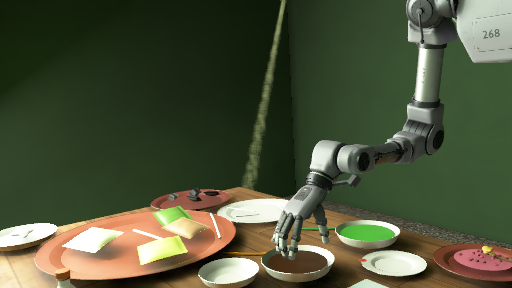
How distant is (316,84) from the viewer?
4.579 meters

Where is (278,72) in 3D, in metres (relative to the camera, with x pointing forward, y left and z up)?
(4.748, -0.247, 0.786)

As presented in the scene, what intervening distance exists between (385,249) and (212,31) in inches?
129.62

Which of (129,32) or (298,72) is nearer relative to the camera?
(129,32)

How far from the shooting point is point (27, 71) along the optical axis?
10.794ft

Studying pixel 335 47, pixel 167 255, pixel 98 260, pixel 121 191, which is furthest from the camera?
pixel 335 47

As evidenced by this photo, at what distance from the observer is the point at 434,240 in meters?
1.431

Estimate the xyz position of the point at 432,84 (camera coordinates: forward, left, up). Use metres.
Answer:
(1.107, -0.452, 0.152)

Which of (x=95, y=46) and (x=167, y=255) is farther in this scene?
(x=95, y=46)

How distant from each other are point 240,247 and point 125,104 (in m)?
2.623

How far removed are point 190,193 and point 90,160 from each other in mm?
1803

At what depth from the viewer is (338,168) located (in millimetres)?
1010

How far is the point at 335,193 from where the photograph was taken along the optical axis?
4.553 meters

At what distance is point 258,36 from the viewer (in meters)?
4.554

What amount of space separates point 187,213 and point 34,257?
562 millimetres

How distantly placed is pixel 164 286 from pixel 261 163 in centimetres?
350.4

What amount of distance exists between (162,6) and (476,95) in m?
2.728

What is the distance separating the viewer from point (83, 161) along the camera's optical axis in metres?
3.581

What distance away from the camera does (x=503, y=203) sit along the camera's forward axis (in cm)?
318.5

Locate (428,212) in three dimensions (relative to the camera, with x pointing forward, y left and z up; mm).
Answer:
(3695, -1475, -586)

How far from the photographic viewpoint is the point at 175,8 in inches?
156.46

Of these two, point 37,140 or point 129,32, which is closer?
point 37,140

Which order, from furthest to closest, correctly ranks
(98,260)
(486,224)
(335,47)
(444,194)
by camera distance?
(335,47) → (444,194) → (486,224) → (98,260)
